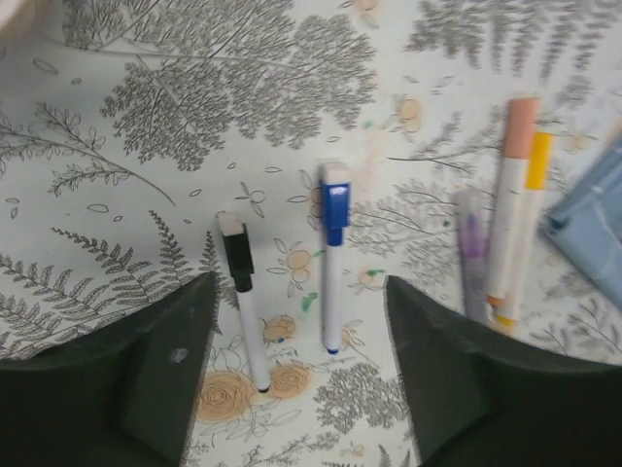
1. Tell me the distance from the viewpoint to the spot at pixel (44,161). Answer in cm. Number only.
16.0
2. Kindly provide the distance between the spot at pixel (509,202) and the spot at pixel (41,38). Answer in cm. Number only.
23.4
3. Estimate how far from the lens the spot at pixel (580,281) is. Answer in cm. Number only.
26.1
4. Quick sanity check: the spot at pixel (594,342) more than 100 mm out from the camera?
yes
